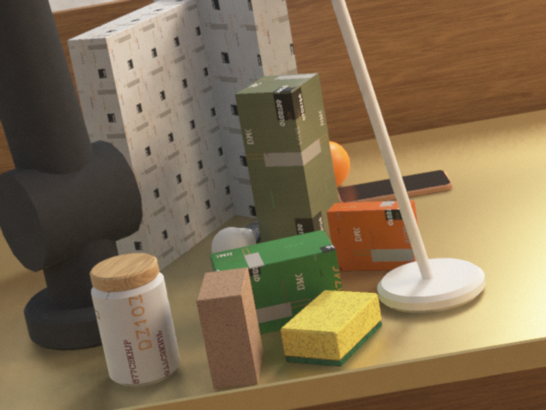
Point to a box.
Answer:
[369,236]

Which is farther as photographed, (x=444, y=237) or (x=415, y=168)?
(x=415, y=168)

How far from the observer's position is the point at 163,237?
63.75 inches

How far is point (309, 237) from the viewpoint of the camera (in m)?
1.419

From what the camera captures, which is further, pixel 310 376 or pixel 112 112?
pixel 112 112

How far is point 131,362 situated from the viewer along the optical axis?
4.274ft

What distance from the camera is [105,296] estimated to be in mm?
1289

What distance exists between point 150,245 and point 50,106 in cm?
26.2

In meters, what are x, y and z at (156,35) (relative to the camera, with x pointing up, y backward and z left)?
(0.198, -1.606, 0.136)

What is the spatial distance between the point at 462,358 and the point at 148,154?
49.4 centimetres

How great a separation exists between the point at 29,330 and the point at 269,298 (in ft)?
0.892

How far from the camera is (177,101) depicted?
1647 millimetres

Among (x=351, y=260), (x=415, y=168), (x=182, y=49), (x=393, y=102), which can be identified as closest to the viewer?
(x=351, y=260)

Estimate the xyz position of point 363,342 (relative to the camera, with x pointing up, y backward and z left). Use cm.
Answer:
(-13.2, -132.2, -8.8)

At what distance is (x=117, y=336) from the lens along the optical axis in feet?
4.257

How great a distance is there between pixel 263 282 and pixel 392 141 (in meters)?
0.650

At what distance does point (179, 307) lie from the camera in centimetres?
149.4

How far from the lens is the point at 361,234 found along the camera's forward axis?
4.895 feet
